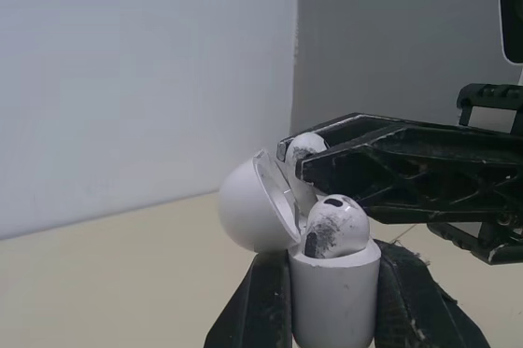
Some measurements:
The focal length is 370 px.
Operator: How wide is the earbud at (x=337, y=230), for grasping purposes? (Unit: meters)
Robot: That'd be about 0.014 meters.
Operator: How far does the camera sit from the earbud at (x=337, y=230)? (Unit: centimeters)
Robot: Looks like 7.7 centimeters.
